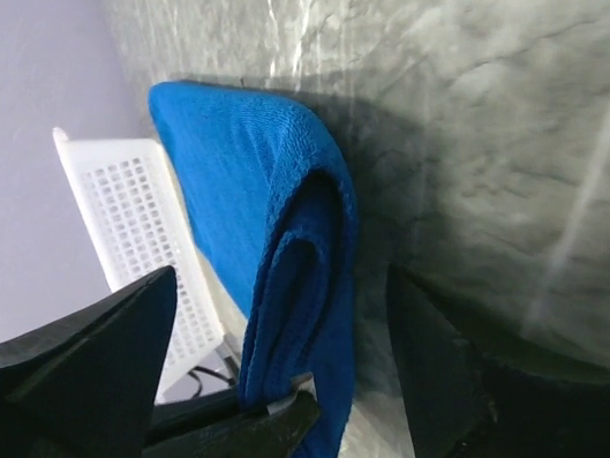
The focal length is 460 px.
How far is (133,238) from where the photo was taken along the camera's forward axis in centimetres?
50.7

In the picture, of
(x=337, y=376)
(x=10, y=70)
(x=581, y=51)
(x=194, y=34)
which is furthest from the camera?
(x=10, y=70)

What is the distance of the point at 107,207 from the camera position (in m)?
0.48

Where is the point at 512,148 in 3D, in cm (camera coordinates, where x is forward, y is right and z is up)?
(9.2, 4.2, 1.6)

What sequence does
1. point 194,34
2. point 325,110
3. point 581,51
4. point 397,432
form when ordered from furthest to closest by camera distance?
point 194,34, point 397,432, point 325,110, point 581,51

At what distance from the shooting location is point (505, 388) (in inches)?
2.59

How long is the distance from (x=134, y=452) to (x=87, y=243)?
2.224 ft

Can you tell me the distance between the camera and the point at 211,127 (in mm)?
244

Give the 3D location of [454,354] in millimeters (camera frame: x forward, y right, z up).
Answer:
(86, 28, -24)

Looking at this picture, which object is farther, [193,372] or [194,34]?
[193,372]

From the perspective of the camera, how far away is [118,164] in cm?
49.0

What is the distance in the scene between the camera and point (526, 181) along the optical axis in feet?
0.30

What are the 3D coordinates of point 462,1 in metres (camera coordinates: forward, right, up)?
(0.090, 0.031, 0.045)

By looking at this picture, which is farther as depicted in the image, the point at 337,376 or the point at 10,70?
the point at 10,70

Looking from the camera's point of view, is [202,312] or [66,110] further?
[66,110]

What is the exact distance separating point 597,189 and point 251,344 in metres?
0.11

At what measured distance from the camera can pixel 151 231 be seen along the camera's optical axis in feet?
1.72

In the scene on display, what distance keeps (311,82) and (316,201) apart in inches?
1.97

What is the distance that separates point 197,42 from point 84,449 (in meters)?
0.23

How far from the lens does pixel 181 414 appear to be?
0.509ft

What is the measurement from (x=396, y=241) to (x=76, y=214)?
2.234 feet

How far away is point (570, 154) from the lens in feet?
0.27

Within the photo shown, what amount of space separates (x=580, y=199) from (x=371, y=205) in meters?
0.07
